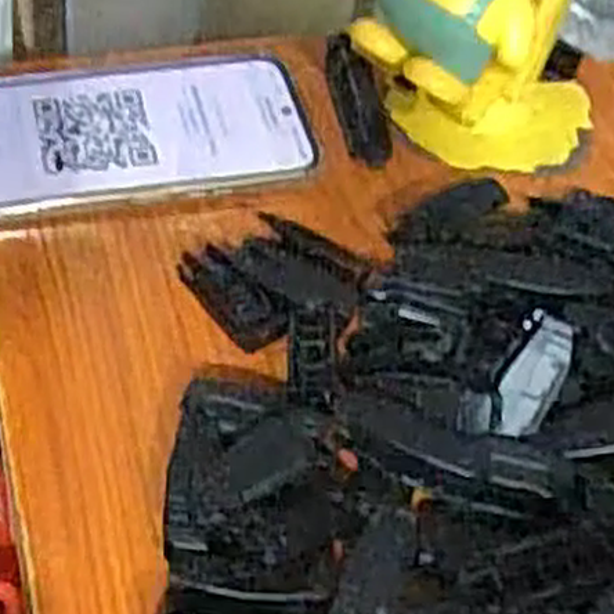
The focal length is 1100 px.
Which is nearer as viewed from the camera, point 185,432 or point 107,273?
point 185,432

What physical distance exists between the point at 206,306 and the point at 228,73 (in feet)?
0.410

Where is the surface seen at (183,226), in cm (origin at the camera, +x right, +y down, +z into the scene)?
(-5.0, -3.3, 44.1)

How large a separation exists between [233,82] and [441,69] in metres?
0.103

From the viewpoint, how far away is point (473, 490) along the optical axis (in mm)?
361

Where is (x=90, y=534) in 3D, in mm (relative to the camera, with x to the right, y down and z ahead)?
(-69, 73, 351)

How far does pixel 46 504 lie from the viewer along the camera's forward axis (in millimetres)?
354

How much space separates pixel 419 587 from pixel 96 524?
10.2 cm

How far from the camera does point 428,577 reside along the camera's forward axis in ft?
1.120

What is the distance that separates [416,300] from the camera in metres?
0.408

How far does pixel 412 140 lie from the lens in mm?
493

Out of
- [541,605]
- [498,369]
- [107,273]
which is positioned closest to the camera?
[541,605]

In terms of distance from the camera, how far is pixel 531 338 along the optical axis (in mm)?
380

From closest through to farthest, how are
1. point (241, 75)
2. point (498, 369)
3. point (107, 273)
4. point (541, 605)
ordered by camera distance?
point (541, 605) → point (498, 369) → point (107, 273) → point (241, 75)

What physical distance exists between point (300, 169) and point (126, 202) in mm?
73

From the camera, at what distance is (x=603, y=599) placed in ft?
1.094

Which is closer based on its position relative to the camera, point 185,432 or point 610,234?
point 185,432

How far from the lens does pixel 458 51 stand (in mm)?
414

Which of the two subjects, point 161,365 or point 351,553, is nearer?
point 351,553

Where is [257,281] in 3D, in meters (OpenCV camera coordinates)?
(-0.019, -0.010, 0.413)

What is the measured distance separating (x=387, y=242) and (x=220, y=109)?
92mm

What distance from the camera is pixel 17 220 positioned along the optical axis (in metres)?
0.426

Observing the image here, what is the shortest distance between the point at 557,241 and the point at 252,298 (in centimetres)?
11.7
